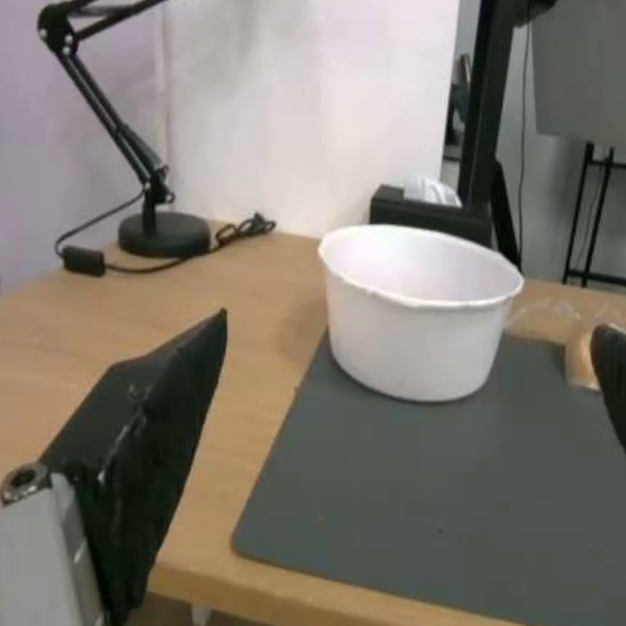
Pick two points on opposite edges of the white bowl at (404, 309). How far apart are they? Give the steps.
Physical size ≈ 18.3 cm
Endpoints: (326, 282), (498, 343)
Size in the image = √((498 − 326)² + (343 − 282)²) = 182 px
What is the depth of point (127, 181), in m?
0.92
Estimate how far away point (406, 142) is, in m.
0.85
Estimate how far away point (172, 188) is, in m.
0.94
